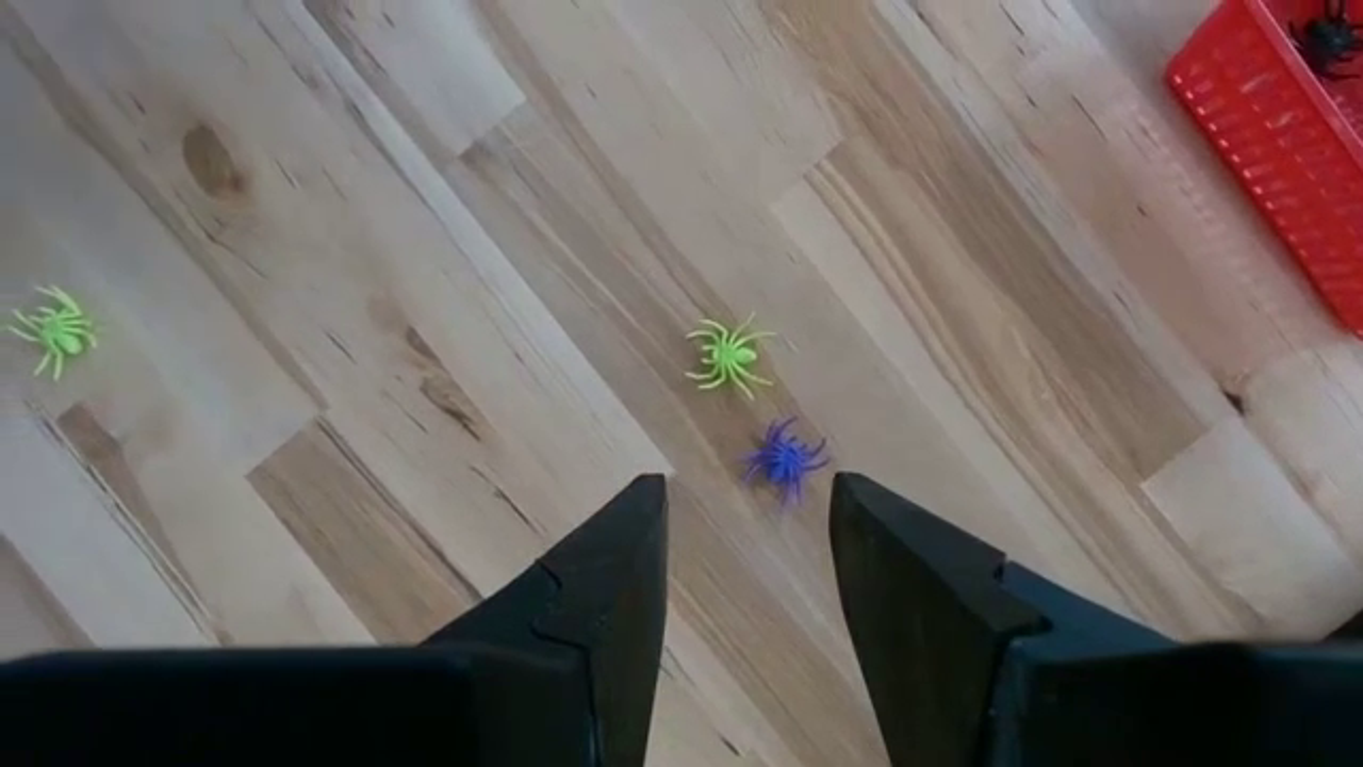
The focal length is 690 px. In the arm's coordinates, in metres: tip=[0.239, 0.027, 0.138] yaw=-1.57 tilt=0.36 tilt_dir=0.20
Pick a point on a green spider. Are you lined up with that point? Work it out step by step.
Green spider: at (731, 354)
Spot straight below the gripper: (750, 430)
Gap right in the image ≈ -0.008 m
Gap up in the image ≈ 0.028 m
Image right, in the arm's axes = (cos(yaw), sin(yaw)) = (cos(-1.57), sin(-1.57)) = (0.001, -1.000)
Image up, in the arm's axes = (-sin(yaw), cos(yaw)) = (1.000, 0.001)
Move = gap right × image right + gap up × image up = -0.008 × (0.001, -1.000) + 0.028 × (1.000, 0.001) = (0.028, 0.008) m
Goal = tip + move = (0.239, 0.027) + (0.028, 0.008) = (0.267, 0.035) m
Length of the move = √(0.028² + 0.008²) = 0.029 m
Lined up (within 0.02 m)? 0.029 ≥ 0.02, so no
